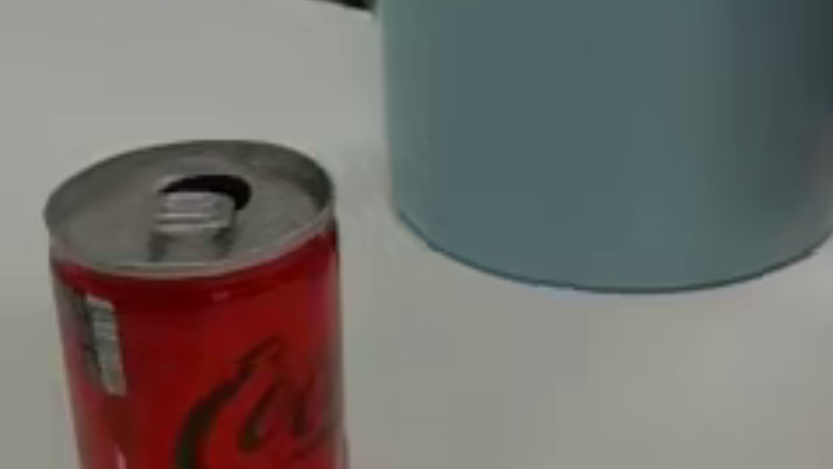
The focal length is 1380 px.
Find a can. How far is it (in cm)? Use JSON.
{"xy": [208, 425], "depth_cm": 23.7}
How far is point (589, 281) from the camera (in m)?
0.409
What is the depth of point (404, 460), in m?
0.343
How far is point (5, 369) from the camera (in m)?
0.395
